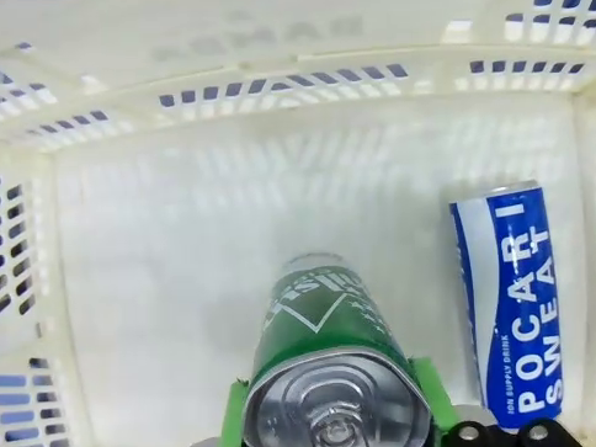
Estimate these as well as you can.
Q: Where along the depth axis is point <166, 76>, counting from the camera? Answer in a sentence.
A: The depth of point <166, 76> is 171 mm.
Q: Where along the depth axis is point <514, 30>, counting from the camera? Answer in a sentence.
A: The depth of point <514, 30> is 145 mm.
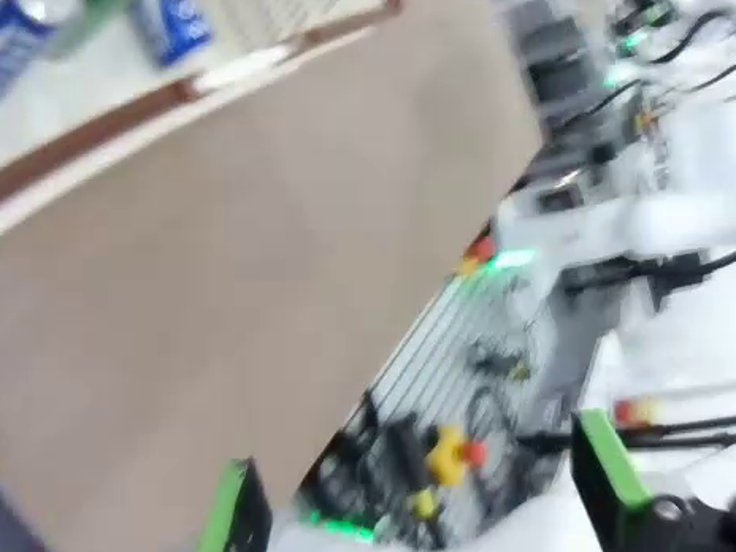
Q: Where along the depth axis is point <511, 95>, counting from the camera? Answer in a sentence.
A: The depth of point <511, 95> is 1123 mm.
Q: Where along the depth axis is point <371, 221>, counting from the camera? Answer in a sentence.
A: The depth of point <371, 221> is 714 mm.
